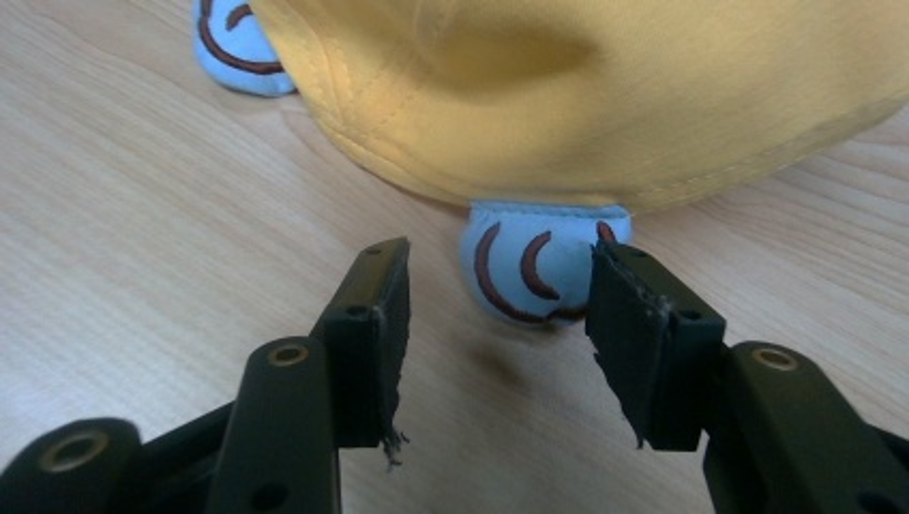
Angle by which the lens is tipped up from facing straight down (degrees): 25°
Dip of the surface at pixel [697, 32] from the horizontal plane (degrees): 46°
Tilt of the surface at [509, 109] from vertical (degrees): 31°
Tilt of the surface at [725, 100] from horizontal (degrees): 66°
